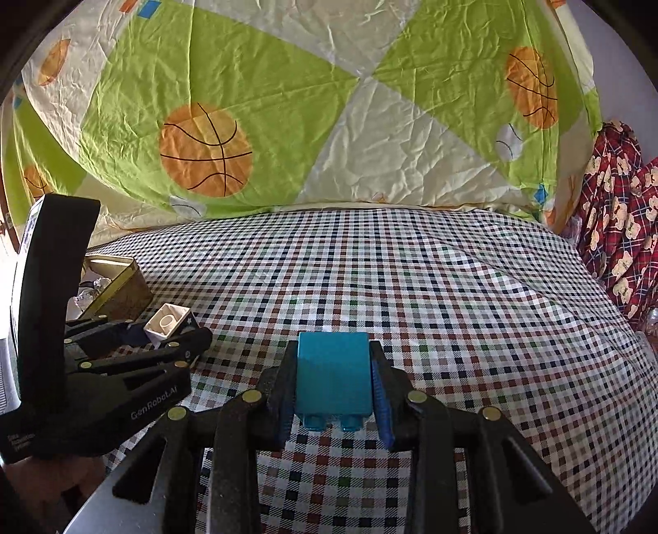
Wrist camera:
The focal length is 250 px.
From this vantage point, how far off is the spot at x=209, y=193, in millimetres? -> around 346 mm
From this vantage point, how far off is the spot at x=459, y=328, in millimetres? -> around 191 mm
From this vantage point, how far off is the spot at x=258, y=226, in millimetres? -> around 364 mm
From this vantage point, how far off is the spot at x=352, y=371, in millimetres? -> around 100 mm
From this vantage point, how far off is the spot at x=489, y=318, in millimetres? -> around 197 mm
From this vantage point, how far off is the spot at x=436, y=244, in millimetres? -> around 292 mm
